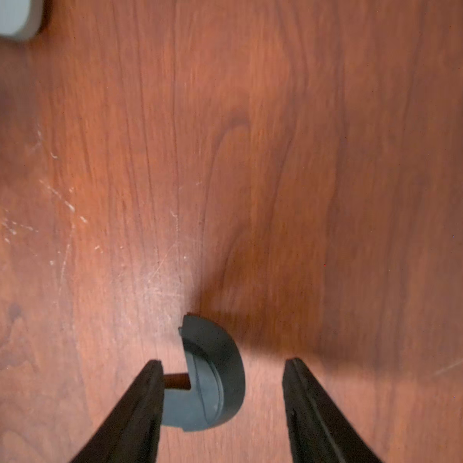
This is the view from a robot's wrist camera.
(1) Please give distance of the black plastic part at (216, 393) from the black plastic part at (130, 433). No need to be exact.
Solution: 0.05 metres
